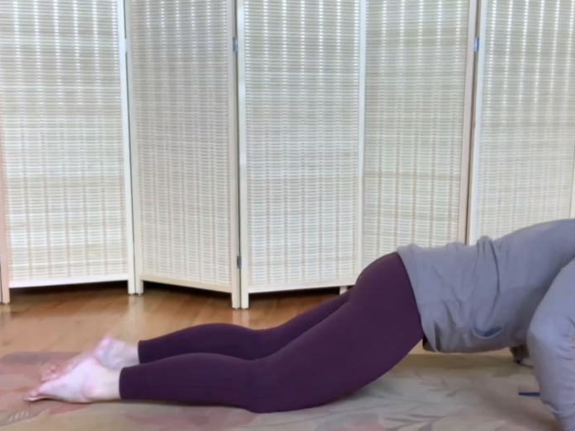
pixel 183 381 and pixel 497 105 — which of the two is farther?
pixel 497 105

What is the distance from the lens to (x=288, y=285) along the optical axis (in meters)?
2.90

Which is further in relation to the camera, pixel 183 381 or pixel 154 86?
pixel 154 86

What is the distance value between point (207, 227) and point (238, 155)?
360mm

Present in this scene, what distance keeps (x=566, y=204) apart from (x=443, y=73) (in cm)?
85

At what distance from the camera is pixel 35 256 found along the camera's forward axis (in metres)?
2.93

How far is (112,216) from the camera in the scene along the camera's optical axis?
299 cm

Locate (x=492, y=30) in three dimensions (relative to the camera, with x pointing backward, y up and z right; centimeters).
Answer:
(-266, 78, 86)

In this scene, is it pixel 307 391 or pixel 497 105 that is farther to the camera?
pixel 497 105

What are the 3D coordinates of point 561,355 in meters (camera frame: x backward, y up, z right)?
(-1.33, -0.30, 0.58)

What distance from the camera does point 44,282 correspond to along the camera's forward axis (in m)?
2.95

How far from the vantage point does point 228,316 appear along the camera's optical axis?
9.00ft

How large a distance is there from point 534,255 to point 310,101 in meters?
1.49

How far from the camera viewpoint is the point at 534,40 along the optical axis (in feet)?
8.84

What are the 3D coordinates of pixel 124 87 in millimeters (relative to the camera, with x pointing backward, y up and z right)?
(-2876, 565, -720)

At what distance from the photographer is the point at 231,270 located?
9.37 ft

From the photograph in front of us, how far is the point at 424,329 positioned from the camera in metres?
1.54

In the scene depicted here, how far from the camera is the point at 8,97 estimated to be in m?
2.79

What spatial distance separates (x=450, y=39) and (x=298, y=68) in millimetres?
660

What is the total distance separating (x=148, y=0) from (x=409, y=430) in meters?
2.11

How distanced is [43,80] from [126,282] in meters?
1.04
